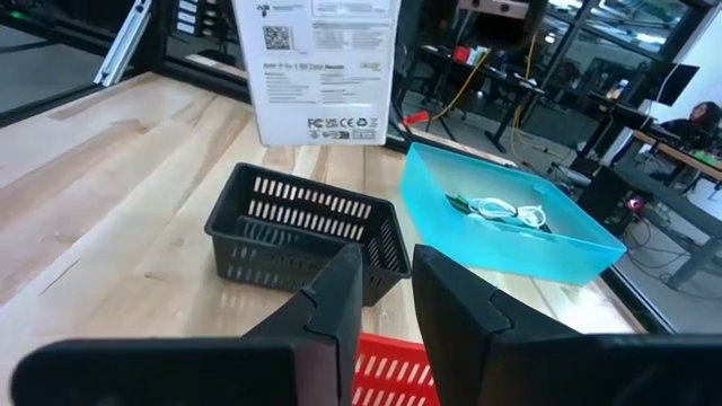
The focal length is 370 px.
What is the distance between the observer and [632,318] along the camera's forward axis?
446 mm

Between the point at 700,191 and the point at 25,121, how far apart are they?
4196 millimetres

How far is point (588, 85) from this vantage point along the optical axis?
13.803ft

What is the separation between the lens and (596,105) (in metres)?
4.096

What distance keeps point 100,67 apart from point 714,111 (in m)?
4.251

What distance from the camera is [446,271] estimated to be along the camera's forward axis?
87 millimetres

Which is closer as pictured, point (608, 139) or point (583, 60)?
point (608, 139)

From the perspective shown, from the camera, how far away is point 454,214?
1.257 ft

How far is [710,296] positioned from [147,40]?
3.945m

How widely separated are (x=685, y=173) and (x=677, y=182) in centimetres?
9.6

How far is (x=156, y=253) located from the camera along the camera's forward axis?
286mm

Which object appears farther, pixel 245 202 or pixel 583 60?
pixel 583 60

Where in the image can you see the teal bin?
[509,220]

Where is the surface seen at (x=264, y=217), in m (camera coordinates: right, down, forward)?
(-0.093, 0.016, 0.363)

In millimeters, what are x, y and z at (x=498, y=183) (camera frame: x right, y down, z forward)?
(221, -28, 583)

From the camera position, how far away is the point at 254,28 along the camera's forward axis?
19.8cm

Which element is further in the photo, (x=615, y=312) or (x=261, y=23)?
(x=615, y=312)

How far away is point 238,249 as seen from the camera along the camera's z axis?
0.866 feet
